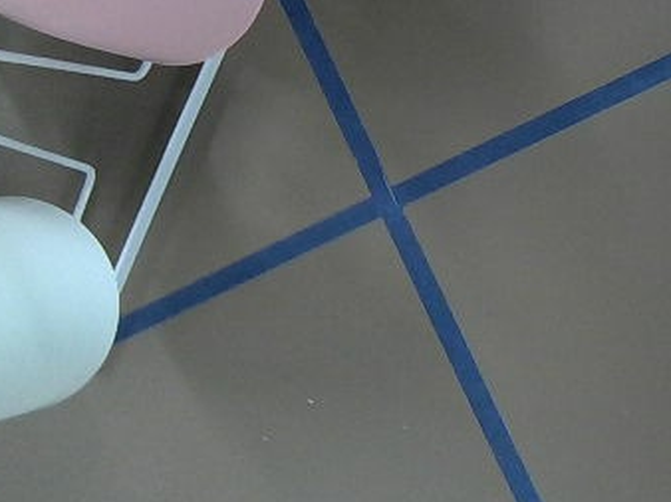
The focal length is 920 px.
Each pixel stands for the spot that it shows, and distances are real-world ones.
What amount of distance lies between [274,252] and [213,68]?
0.085m

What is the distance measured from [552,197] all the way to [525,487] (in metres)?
0.125

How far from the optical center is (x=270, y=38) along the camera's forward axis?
406 millimetres

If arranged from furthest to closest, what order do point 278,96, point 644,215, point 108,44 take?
point 278,96
point 644,215
point 108,44

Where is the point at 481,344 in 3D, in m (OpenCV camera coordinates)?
(0.063, 0.040, 0.397)

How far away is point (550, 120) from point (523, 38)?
0.122 feet

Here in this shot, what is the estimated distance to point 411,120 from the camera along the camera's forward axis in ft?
1.303

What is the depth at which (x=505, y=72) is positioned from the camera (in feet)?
1.276

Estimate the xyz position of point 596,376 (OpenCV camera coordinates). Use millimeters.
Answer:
(111, 54, 389)

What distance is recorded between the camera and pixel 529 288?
39.2 centimetres

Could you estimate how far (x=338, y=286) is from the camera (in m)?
0.406

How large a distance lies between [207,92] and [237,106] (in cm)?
1.4

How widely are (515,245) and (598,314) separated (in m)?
0.046

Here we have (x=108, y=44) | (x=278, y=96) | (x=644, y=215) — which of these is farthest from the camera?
(x=278, y=96)

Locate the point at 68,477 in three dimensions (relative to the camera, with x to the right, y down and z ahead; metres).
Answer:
(-0.116, 0.099, 0.431)

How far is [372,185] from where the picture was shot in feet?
1.318

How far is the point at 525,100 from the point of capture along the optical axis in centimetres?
38.8

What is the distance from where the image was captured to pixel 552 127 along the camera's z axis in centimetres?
38.7

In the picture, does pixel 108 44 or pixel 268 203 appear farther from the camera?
pixel 268 203

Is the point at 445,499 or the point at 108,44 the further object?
the point at 445,499

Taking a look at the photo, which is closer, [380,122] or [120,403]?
[380,122]

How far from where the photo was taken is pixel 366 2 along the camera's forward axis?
0.398 m
